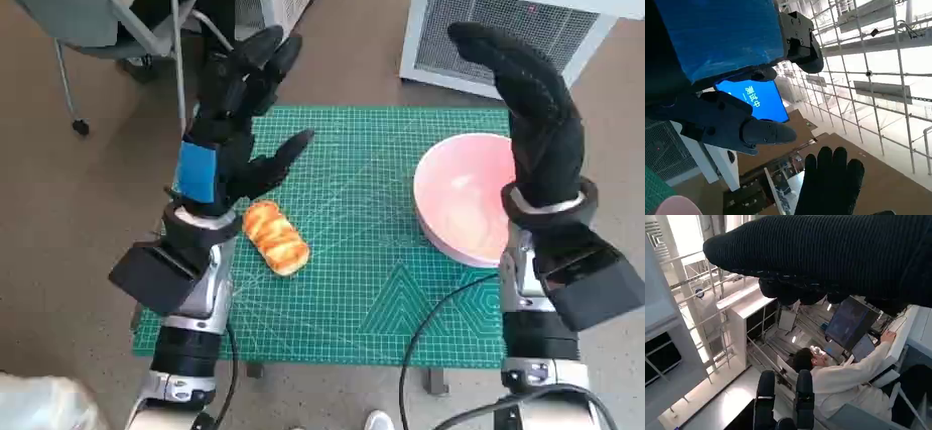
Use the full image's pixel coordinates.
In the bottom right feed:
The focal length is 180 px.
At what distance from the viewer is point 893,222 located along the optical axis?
0.052 meters

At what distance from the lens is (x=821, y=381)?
1.052 m
